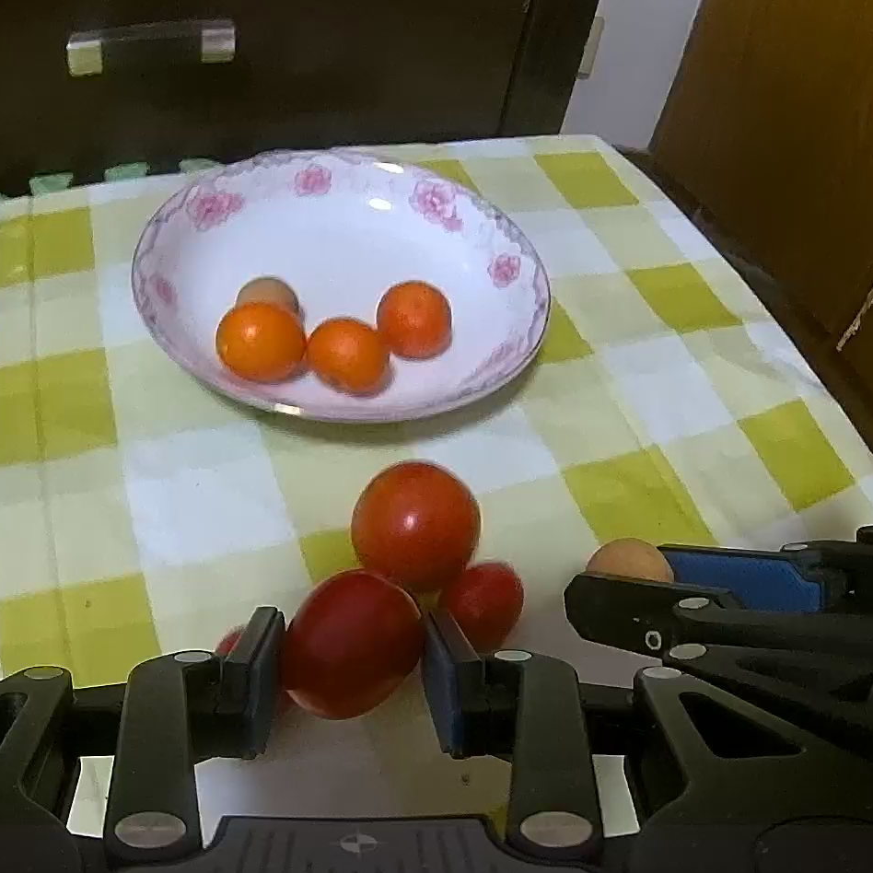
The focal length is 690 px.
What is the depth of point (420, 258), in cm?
33.9
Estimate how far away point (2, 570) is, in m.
0.223
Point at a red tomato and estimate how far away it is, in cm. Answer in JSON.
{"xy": [417, 525], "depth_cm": 21.9}
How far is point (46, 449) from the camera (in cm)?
25.7
